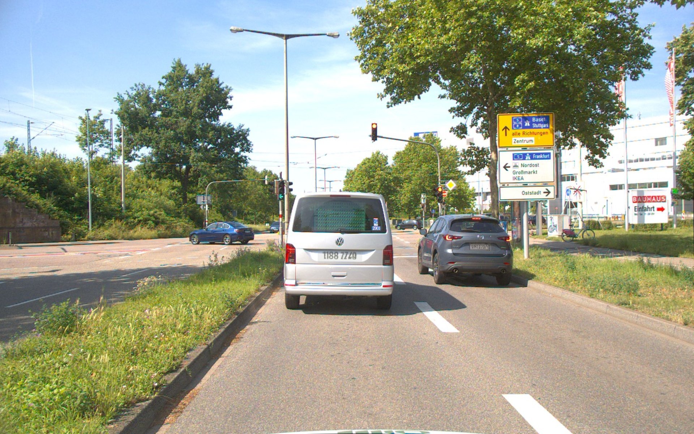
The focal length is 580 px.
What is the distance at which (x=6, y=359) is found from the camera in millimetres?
6667

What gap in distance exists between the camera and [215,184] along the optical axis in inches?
2812

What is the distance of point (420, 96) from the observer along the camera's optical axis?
23.1 metres

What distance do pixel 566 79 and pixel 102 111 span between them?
1968 inches

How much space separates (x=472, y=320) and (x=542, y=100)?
15328mm

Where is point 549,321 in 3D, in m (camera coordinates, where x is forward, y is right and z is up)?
(9.02, 3.04, -1.58)

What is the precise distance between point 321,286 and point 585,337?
153 inches

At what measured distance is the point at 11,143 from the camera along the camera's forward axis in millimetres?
50010

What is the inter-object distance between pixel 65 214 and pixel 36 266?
26066mm

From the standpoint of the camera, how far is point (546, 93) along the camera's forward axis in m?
21.8

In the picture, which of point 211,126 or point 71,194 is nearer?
point 71,194

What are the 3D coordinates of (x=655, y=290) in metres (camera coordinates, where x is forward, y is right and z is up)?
(11.44, 5.93, -1.44)

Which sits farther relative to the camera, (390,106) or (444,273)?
(390,106)

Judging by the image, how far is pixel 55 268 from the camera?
2263 cm

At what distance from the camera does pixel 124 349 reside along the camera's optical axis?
5.47 meters

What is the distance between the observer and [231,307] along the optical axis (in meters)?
8.44

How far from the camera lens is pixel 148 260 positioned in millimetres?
25039

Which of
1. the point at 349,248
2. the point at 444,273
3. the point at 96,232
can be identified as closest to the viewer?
the point at 349,248

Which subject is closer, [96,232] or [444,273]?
[444,273]

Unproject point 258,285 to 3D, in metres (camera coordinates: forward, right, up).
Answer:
(11.27, -1.82, -1.33)

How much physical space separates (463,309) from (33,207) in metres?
43.5

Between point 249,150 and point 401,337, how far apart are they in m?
74.0

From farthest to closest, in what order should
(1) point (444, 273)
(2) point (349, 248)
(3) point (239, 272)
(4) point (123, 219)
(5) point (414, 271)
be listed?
(4) point (123, 219)
(5) point (414, 271)
(1) point (444, 273)
(3) point (239, 272)
(2) point (349, 248)
